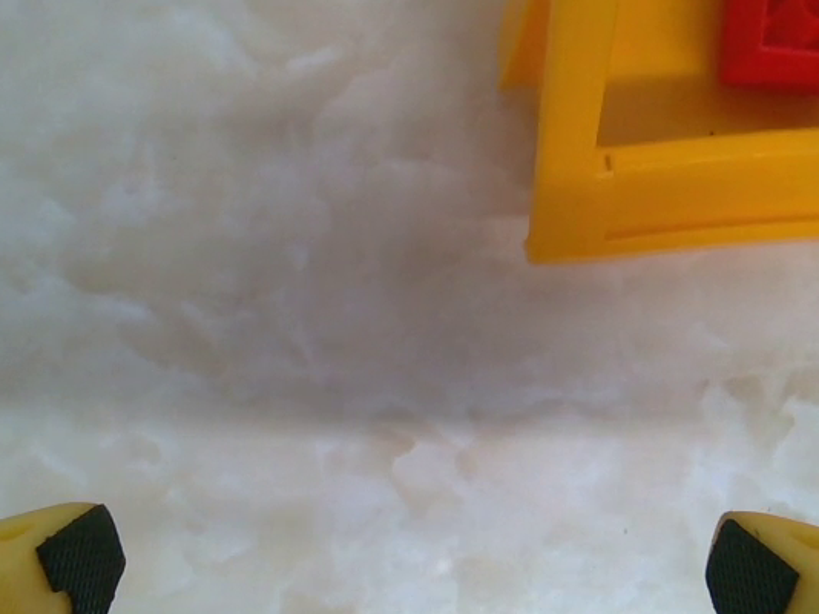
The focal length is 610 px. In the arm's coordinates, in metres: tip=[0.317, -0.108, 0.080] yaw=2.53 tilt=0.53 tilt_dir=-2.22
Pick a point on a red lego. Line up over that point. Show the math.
Red lego: pixel (816, 14)
Spot straight below the gripper: (405, 466)
Error right in the image ≈ 0.097 m
Error up in the image ≈ 0.109 m
Image right, in the arm's axes = (cos(yaw), sin(yaw)) = (cos(2.53), sin(2.53)) = (-0.819, 0.574)
Image up, in the arm's axes = (-sin(yaw), cos(yaw)) = (-0.574, -0.819)
Move = error right * image right + error up * image up = 0.097 * (-0.819, 0.574) + 0.109 * (-0.574, -0.819) = (-0.142, -0.034) m
Target = tip + move = (0.317, -0.108) + (-0.142, -0.034) = (0.175, -0.142) m
Length of the move = sqrt((-0.142)^2 + (-0.034)^2) = 0.146 m
Already lined up (within 0.02 m)? 0.146 >= 0.02, so no
